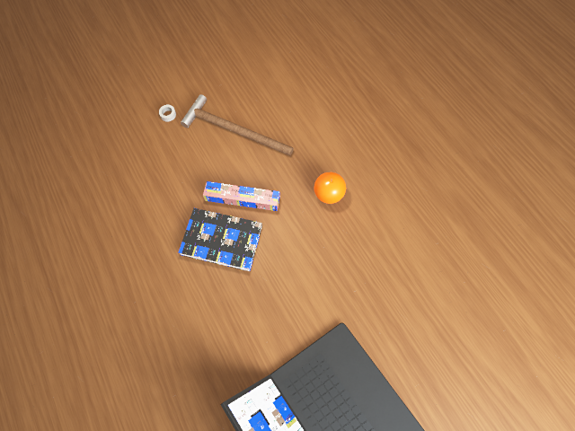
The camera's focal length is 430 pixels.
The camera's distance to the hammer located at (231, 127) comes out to 1235 mm.
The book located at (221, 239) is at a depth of 1106 mm.
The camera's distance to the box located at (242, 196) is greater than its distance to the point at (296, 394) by 165 mm.
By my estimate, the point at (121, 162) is 1219 mm from the camera.
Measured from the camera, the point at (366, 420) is 952 mm away.
